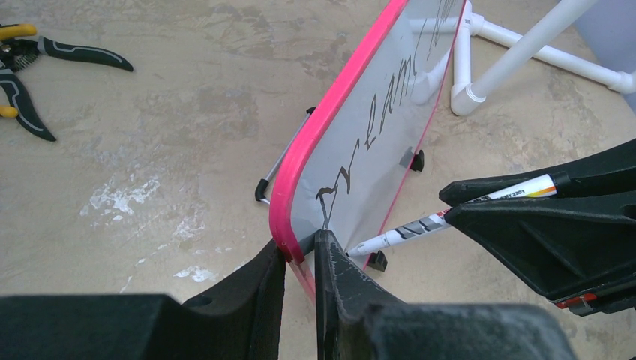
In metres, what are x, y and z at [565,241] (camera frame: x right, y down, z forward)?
(0.128, 0.031, 0.168)

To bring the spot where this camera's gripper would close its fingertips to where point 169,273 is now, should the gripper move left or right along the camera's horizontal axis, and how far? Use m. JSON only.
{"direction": "left", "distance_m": 0.148}

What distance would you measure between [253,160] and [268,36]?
203 mm

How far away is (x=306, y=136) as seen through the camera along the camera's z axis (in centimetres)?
10.4

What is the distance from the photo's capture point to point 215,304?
67 mm

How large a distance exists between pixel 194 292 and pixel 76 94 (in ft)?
0.883

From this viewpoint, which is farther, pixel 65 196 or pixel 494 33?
pixel 494 33

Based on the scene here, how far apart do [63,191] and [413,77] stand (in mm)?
359

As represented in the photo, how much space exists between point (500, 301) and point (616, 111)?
48.4 cm

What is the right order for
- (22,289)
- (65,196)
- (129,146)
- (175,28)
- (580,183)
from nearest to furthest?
(580,183)
(22,289)
(65,196)
(129,146)
(175,28)

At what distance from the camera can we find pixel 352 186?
177 millimetres

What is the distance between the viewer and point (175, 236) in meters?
0.340

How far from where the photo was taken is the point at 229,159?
38.6cm

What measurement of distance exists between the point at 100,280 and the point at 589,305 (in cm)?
38.7

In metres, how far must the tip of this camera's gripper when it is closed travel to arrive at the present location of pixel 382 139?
0.092

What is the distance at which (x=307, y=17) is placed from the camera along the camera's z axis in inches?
19.79

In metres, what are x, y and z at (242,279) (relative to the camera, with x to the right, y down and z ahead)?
(-0.022, 0.026, 0.088)

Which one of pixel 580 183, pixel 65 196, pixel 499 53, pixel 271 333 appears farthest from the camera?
pixel 499 53

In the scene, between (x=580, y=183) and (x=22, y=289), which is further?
(x=22, y=289)

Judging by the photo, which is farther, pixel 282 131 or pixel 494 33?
pixel 494 33

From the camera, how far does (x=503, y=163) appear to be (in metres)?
0.488

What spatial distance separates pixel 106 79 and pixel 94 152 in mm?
100

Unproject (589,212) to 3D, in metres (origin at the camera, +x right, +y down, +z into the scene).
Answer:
(0.127, 0.014, 0.152)

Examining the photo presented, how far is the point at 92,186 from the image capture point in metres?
0.339

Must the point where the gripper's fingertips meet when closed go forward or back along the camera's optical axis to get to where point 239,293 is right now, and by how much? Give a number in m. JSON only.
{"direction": "back", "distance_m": 0.072}

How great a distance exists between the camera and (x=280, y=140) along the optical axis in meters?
0.412

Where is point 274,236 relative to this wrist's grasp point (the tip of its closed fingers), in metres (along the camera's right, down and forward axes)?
(-0.009, -0.005, -0.033)
